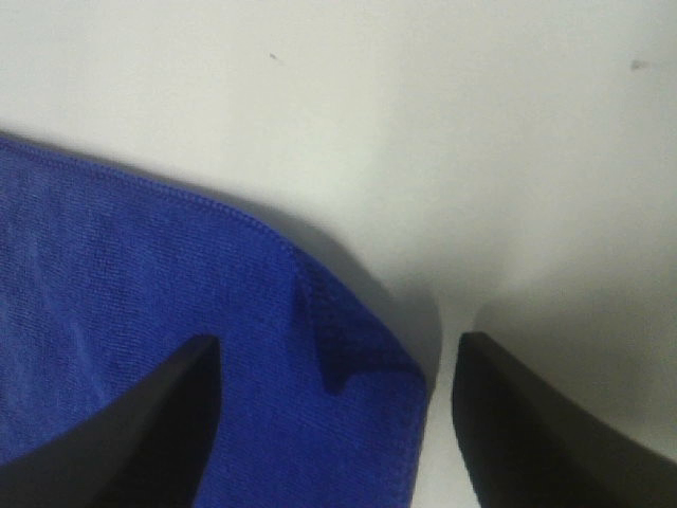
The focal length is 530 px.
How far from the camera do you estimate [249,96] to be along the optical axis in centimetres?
13.6

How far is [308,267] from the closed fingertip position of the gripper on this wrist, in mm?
27

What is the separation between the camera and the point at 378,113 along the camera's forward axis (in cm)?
12.2

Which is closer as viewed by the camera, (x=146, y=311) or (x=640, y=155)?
(x=640, y=155)

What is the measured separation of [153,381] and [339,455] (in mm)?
67

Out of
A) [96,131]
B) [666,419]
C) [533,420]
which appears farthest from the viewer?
[96,131]

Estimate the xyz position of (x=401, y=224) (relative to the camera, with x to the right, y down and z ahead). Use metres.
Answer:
(0.015, -0.003, 0.124)

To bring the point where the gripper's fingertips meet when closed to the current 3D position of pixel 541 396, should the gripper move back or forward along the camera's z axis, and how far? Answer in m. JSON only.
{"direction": "back", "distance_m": 0.031}

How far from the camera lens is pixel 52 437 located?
0.20 metres

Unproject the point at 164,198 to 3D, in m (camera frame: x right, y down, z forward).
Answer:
(-0.050, -0.011, 0.153)

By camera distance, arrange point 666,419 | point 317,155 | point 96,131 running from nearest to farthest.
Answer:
1. point 666,419
2. point 317,155
3. point 96,131

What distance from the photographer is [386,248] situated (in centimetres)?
12.7

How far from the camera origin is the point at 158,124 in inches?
5.94

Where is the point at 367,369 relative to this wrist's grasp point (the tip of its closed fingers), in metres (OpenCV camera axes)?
(0.007, 0.001, 0.007)

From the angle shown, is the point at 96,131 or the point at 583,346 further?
the point at 96,131

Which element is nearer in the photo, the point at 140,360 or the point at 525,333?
the point at 525,333

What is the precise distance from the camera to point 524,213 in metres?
0.11

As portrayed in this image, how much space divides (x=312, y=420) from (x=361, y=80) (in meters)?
0.09

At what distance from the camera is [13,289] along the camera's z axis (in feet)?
0.63

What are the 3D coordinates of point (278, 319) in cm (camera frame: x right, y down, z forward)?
(-1.6, 2.2, 14.3)

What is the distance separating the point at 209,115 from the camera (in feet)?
0.47

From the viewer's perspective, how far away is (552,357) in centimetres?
11.5

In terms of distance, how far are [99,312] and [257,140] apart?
0.08 meters

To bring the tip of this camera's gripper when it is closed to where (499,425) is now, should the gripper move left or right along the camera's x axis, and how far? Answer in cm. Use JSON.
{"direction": "right", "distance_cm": 2.9}

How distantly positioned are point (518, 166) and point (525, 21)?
2.8 centimetres

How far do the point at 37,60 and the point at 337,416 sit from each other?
0.14 m

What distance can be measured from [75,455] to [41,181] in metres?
0.13
